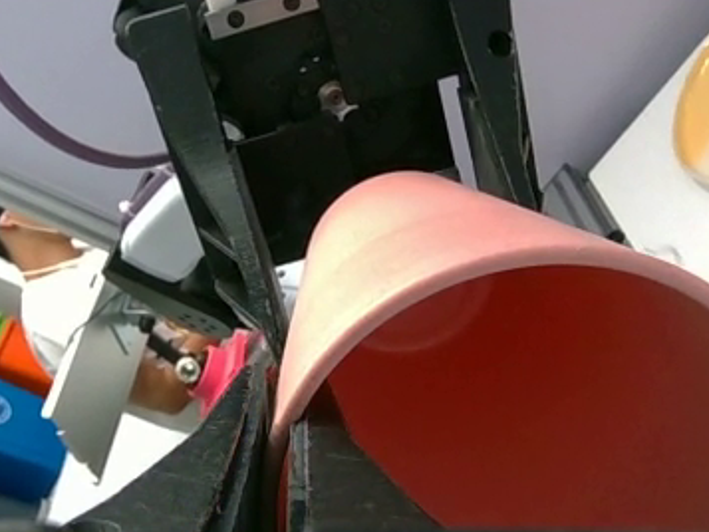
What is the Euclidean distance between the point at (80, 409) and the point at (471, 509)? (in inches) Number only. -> 34.4
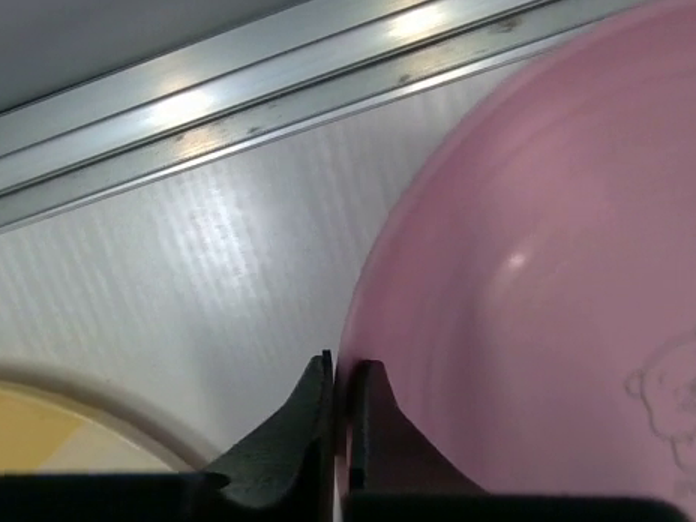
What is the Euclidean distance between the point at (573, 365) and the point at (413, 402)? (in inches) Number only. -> 1.7
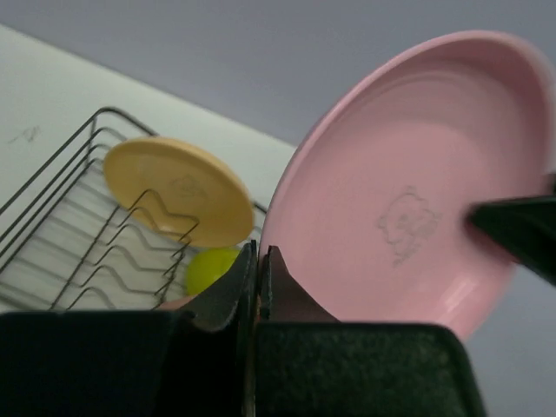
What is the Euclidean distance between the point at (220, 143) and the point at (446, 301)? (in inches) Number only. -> 21.2
